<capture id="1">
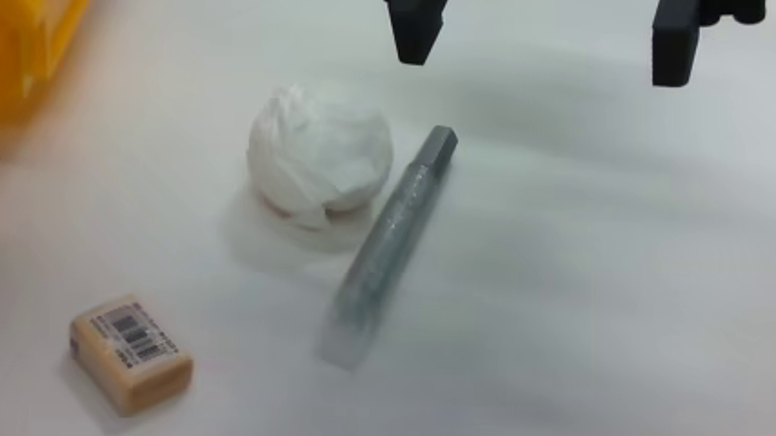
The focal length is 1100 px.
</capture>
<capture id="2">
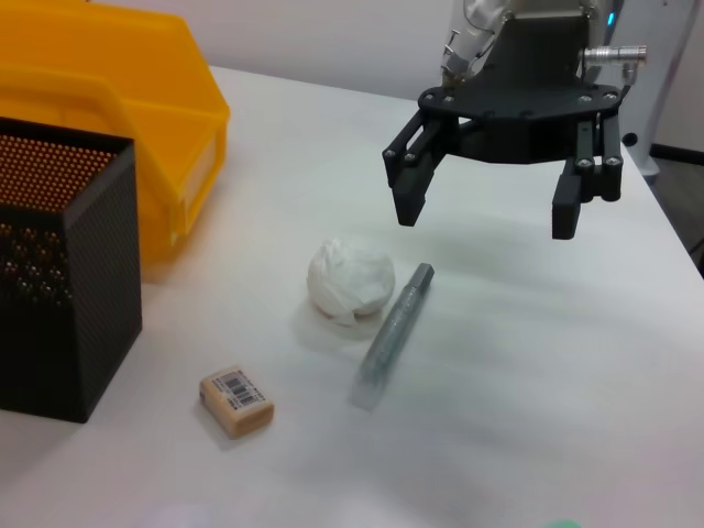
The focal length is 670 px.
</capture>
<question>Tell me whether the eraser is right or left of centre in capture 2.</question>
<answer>left</answer>
